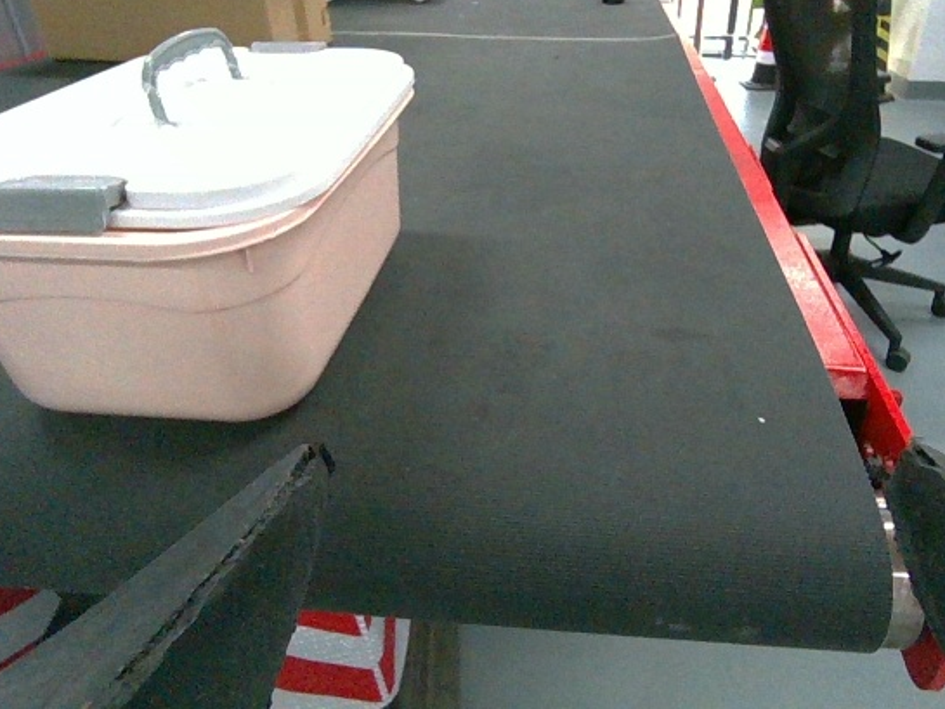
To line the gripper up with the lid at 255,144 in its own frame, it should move 0.176 m to the left and 0.046 m down.
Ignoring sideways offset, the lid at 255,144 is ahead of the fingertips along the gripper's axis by 0.304 m.
